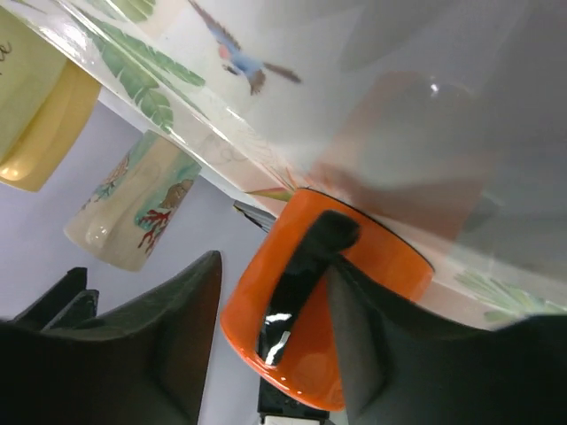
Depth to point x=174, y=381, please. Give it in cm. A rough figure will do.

That's 8 cm.

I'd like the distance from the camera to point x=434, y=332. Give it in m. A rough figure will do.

Close to 0.06 m.

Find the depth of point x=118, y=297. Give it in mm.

Maybe 517 mm.

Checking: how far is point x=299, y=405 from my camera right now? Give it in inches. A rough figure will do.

Somewhere near 12 in.

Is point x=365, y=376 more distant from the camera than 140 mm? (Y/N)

N.

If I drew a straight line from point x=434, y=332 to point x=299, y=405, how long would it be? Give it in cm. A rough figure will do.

About 28 cm, straight-line.

